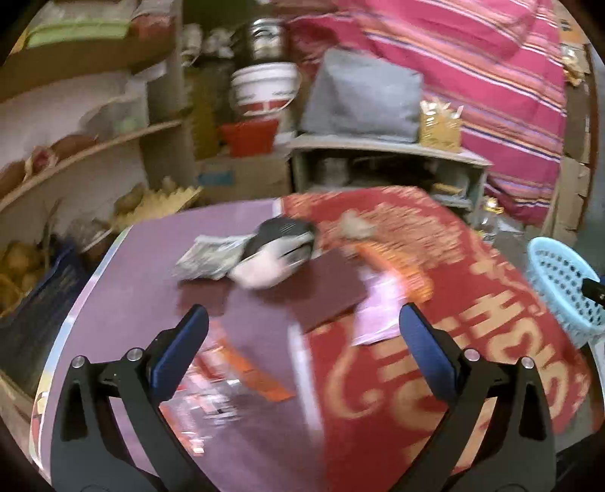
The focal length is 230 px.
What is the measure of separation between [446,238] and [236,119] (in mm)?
960

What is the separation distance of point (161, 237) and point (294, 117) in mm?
826

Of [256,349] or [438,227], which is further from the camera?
[438,227]

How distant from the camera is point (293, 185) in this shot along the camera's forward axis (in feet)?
2.868

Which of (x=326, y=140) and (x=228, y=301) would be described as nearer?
(x=228, y=301)

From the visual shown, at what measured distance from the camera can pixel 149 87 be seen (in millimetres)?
570

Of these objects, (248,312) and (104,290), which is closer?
(248,312)

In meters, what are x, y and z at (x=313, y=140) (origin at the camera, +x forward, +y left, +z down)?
(0.815, -0.041, -0.373)

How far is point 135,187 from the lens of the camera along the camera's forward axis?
2.268 ft

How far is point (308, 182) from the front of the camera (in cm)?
94.5

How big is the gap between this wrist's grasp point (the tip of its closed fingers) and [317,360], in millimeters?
96

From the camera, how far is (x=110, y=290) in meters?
0.270

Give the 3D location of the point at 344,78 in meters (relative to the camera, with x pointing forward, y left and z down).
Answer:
(0.706, -0.157, -0.600)

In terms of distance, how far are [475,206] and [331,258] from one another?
84.3 cm

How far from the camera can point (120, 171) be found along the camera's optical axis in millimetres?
648

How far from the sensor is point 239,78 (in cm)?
80.1

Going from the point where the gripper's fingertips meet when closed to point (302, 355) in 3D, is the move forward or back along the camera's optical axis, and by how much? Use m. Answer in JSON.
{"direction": "forward", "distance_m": 0.066}

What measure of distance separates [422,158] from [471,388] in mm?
1075

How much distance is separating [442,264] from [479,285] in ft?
0.209

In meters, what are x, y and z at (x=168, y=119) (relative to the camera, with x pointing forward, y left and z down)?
(0.638, 0.468, -0.423)

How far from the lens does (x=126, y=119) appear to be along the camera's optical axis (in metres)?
0.461

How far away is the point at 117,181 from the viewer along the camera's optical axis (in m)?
0.640

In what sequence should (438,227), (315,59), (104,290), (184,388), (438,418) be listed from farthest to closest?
(315,59), (438,227), (104,290), (184,388), (438,418)

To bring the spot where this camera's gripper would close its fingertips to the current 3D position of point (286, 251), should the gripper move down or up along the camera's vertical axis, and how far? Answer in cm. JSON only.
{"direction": "up", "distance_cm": 2.6}

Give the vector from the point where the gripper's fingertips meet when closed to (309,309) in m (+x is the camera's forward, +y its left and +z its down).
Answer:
(0.093, -0.007, 0.033)

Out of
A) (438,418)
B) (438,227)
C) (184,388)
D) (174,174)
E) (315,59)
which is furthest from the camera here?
(315,59)

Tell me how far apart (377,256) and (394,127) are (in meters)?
0.709
